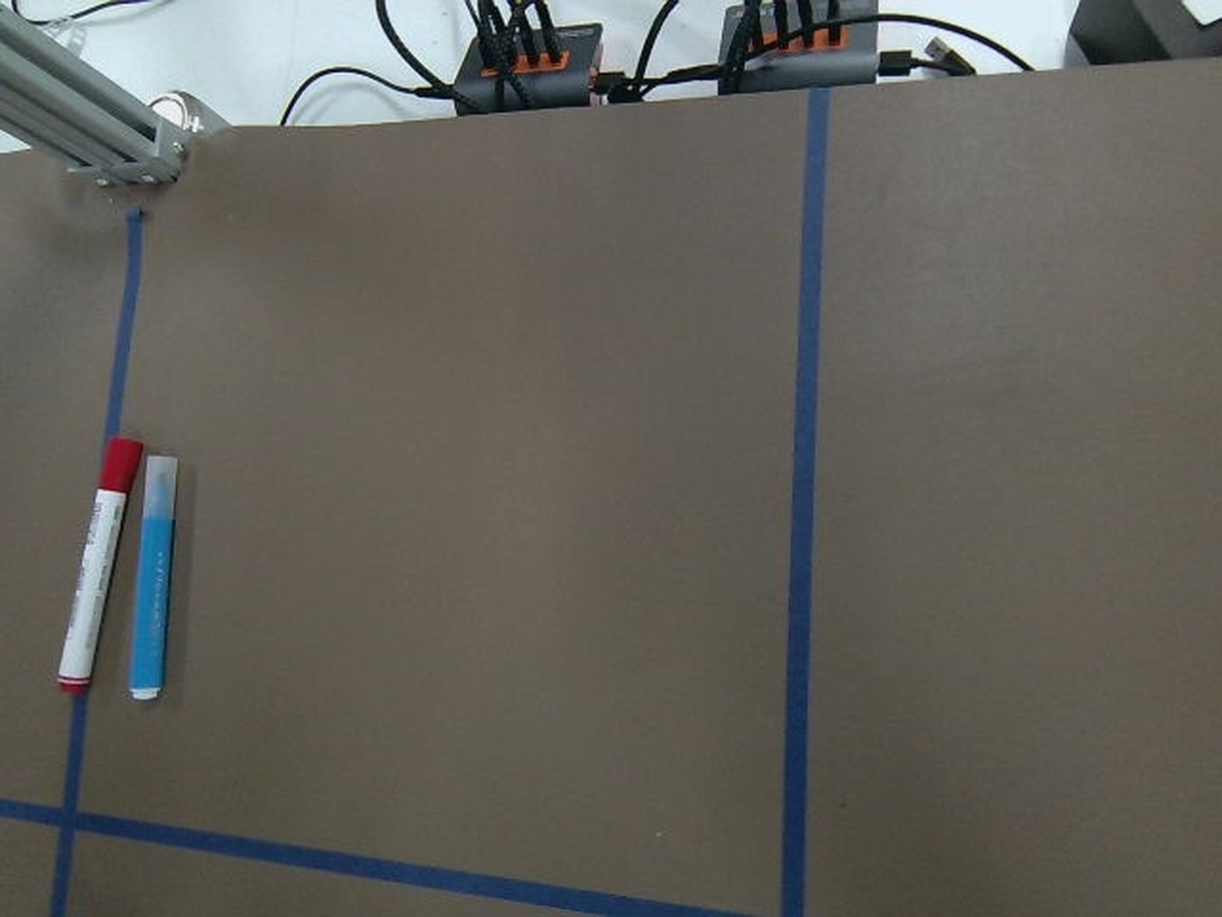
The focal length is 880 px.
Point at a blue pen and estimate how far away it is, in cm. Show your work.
Pixel: (163, 469)
Opposite edges: (145, 698), (161, 456)
Apparent size = sqrt((161 - 145)^2 + (698 - 456)^2) = 243 px
Real size: about 13.3 cm
Distance from the camera = focal length * real size / apparent size = 880 * 13.3 / 243 = 48.2 cm
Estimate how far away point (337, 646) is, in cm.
46.3
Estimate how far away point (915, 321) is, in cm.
41.5
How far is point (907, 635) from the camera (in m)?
0.394
